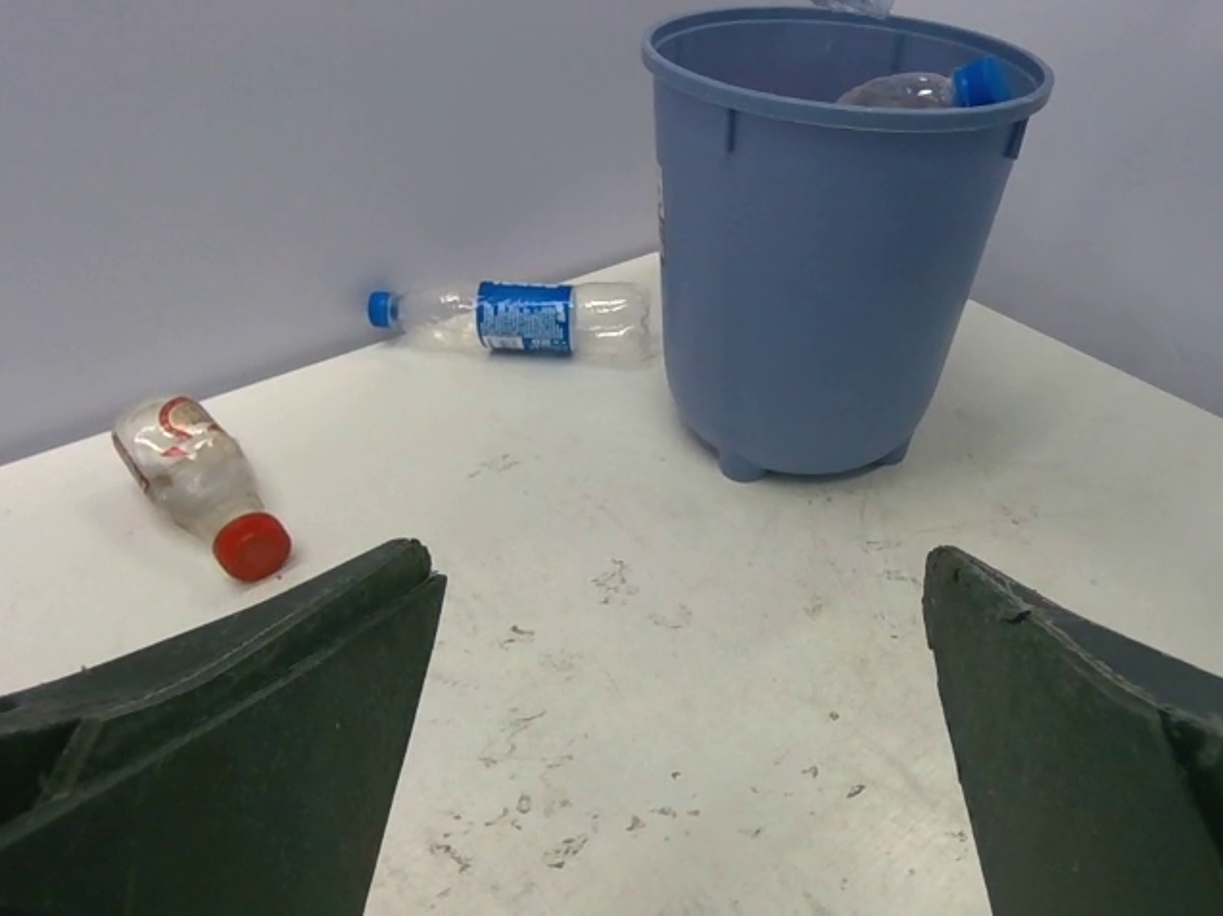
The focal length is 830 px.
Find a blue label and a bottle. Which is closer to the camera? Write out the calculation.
Blue label: at (525, 312), depth ≈ 67.6 cm
Bottle: at (179, 450), depth ≈ 51.9 cm
Compare the depths: 51.9 < 67.6
Answer: bottle
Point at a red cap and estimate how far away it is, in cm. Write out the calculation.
Location: (252, 540)
Opposite edges: (234, 519), (270, 573)
Size in pixels = √((270 - 234)² + (573 - 519)²) = 65 px
Real size ≈ 3.9 cm
Depth = focal length × real size / size in pixels = 830 × 3.9 / 65 = 49.8 cm
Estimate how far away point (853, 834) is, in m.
0.405
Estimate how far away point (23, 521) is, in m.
0.530
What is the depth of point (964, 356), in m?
0.759
